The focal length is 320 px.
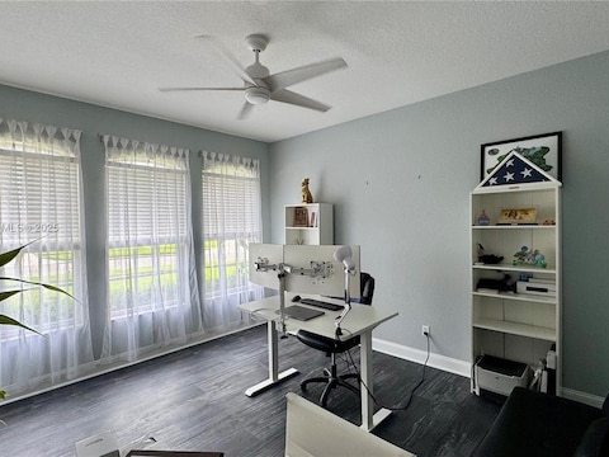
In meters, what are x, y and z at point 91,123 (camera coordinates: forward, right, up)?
(3.02, -2.02, 1.00)

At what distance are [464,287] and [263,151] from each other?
3.10 metres

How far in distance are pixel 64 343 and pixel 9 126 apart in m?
1.87

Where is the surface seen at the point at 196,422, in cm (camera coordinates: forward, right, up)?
(228, -78, -139)

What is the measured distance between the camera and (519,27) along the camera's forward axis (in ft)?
6.34

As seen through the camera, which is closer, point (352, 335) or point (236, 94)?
point (352, 335)

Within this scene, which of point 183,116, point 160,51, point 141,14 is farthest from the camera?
point 183,116

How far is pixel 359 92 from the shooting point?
288cm

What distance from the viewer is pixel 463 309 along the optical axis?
2.90m

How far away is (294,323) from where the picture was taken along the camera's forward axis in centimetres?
217

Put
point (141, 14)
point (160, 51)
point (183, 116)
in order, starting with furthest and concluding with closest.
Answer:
point (183, 116) > point (160, 51) > point (141, 14)

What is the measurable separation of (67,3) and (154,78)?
2.86 ft

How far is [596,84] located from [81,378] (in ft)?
15.6

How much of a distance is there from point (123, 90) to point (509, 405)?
11.9 feet

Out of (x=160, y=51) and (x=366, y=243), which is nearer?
(x=160, y=51)

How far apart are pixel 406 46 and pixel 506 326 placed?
2.19 meters

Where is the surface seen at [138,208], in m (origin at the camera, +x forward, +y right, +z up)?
(3.27, -1.70, 0.20)

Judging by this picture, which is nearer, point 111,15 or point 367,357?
point 111,15

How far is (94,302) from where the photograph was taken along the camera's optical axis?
3.01 m

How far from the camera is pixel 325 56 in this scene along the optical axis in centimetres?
226

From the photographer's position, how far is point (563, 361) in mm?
2421

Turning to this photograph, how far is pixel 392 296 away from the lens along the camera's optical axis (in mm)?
3397

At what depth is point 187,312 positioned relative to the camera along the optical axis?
11.8ft
